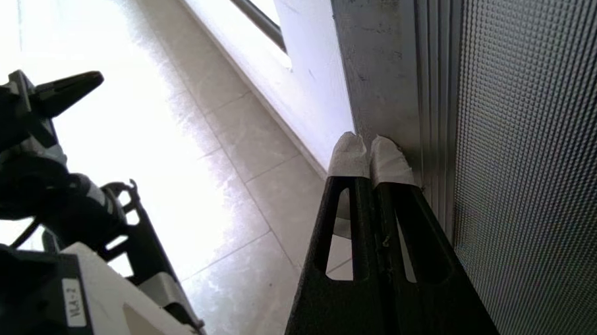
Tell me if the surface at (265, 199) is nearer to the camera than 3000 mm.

Yes.

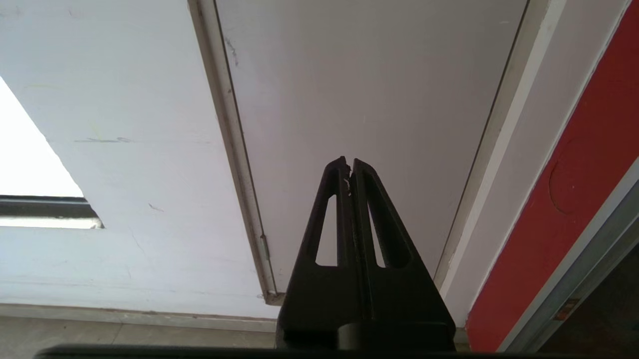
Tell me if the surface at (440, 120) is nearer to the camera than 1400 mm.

Yes.

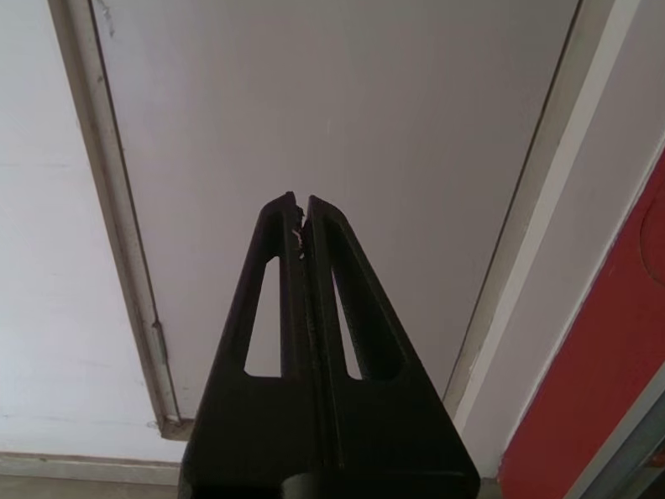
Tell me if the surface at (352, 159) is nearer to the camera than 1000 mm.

Yes.

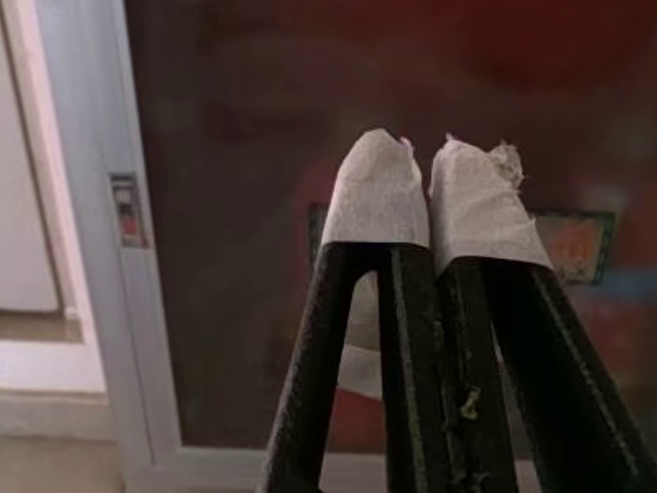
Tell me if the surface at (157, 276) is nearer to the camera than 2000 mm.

Yes.

